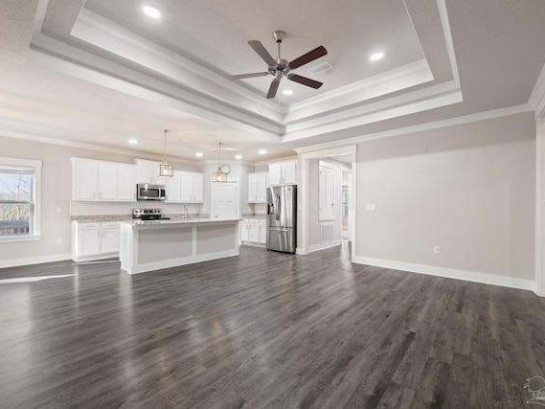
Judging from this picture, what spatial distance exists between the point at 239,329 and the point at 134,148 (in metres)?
5.99

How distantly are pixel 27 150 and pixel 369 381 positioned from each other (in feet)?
24.2

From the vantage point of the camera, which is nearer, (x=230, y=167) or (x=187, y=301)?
(x=187, y=301)

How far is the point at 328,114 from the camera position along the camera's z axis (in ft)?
16.2

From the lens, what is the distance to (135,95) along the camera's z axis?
11.2ft

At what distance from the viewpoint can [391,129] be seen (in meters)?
5.00

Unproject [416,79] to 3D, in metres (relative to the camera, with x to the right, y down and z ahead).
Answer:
(2.08, -1.82, 3.70)

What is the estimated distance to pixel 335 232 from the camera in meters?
7.99

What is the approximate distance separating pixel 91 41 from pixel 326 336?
3.99 m

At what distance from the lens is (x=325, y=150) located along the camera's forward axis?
20.3 ft

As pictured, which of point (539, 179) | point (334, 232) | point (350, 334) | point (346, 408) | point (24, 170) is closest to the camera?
point (346, 408)

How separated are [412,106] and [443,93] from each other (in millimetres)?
445

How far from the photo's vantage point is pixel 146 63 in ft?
10.6

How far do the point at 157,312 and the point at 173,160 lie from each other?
6020mm

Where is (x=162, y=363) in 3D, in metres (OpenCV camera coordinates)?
(-0.87, 1.26, 2.02)

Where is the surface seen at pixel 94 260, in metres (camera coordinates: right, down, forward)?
(-4.12, 1.28, 5.86)

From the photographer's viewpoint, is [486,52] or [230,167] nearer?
[486,52]

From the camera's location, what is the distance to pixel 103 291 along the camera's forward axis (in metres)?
3.69

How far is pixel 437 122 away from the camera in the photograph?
455cm

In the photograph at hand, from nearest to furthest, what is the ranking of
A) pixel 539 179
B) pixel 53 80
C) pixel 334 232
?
pixel 53 80 → pixel 539 179 → pixel 334 232

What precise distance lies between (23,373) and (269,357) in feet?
6.03

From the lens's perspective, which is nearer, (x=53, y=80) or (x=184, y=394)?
(x=184, y=394)

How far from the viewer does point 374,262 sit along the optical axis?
17.5 feet
